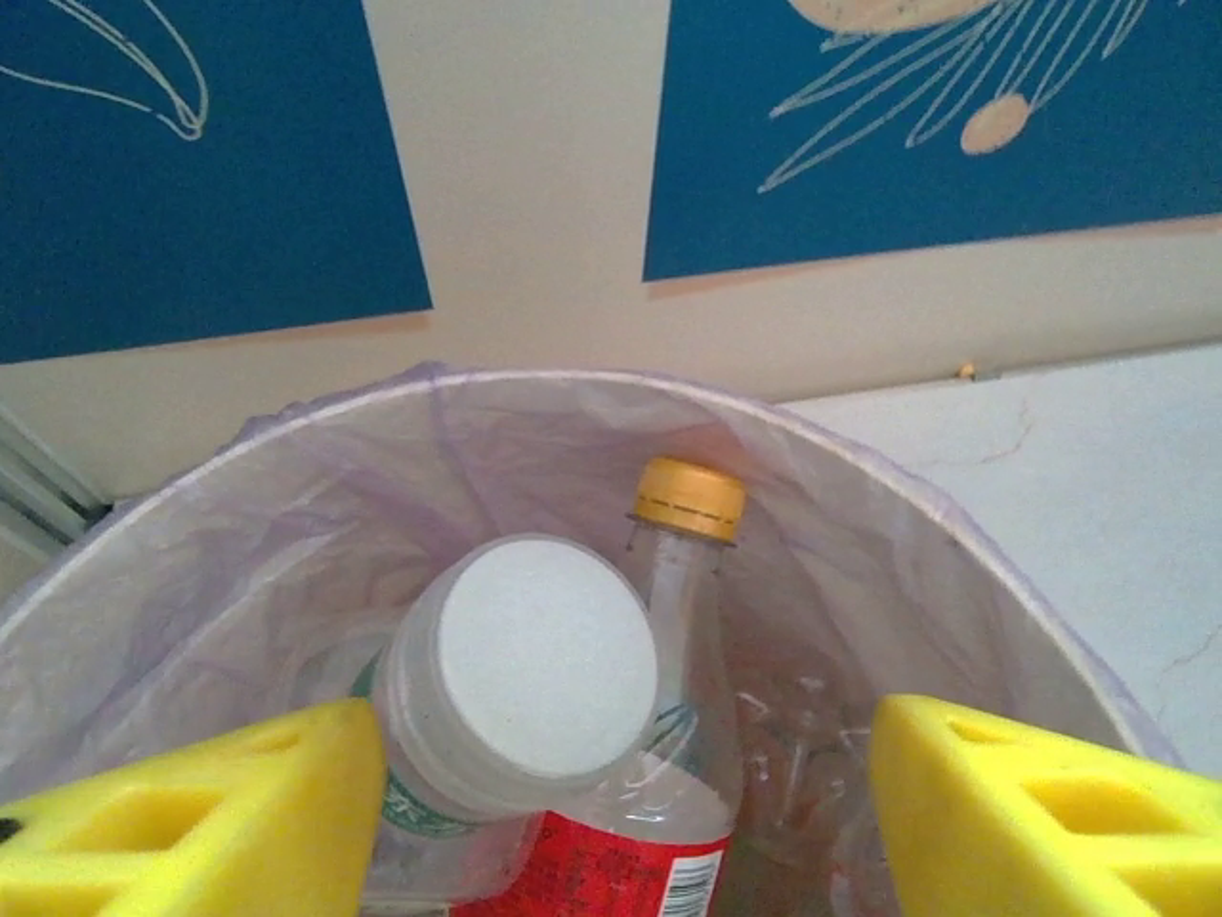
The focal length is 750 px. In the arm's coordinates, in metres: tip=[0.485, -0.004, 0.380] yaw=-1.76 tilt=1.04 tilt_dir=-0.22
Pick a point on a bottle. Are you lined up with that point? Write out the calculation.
Bottle: at (634, 849)
Spot straight below the gripper: (605, 840)
Error right in the picture ≈ 0.007 m
Error up in the picture ≈ -0.002 m
Picture right, in the arm's axes = (cos(yaw), sin(yaw)) = (cos(-1.76), sin(-1.76)) = (-0.188, -0.982)
Picture up, in the arm's axes = (-sin(yaw), cos(yaw)) = (0.982, -0.188)
Move = error right × picture right + error up × picture up = 0.007 × (-0.188, -0.982) + (-0.002) × (0.982, -0.188) = (-0.003, -0.006) m
Target = tip + move = (0.485, -0.004) + (-0.003, -0.006) = (0.482, -0.010) m
Distance to move = √((-0.003)² + (-0.006)²) = 0.007 m
Lined up (within 0.02 m)? 0.007 < 0.02, so yes
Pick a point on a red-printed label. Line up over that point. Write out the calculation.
Red-printed label: at (583, 870)
Spot straight below the gripper: (605, 840)
Error right in the picture ≈ -0.005 m
Error up in the picture ≈ -0.005 m
Picture right, in the arm's axes = (cos(yaw), sin(yaw)) = (cos(-1.76), sin(-1.76)) = (-0.188, -0.982)
Picture up, in the arm's axes = (-sin(yaw), cos(yaw)) = (0.982, -0.188)
Move = error right × picture right + error up × picture up = -0.005 × (-0.188, -0.982) + (-0.005) × (0.982, -0.188) = (-0.004, 0.006) m
Target = tip + move = (0.485, -0.004) + (-0.004, 0.006) = (0.481, 0.002) m
Distance to move = √((-0.004)² + 0.006²) = 0.007 m
Lined up to begin with (within 0.02 m)? 0.007 < 0.02, so yes
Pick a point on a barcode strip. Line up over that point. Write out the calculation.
Barcode strip: at (694, 877)
Spot straight below the gripper: (605, 840)
Error right in the picture ≈ 0.023 m
Error up in the picture ≈ -0.007 m
Picture right, in the arm's axes = (cos(yaw), sin(yaw)) = (cos(-1.76), sin(-1.76)) = (-0.188, -0.982)
Picture up, in the arm's axes = (-sin(yaw), cos(yaw)) = (0.982, -0.188)
Move = error right × picture right + error up × picture up = 0.023 × (-0.188, -0.982) + (-0.007) × (0.982, -0.188) = (-0.011, -0.021) m
Target = tip + move = (0.485, -0.004) + (-0.011, -0.021) = (0.474, -0.025) m
Distance to move = √((-0.011)² + (-0.021)²) = 0.024 m
Lined up to begin with (within 0.02 m)? 0.024 ≥ 0.02, so no
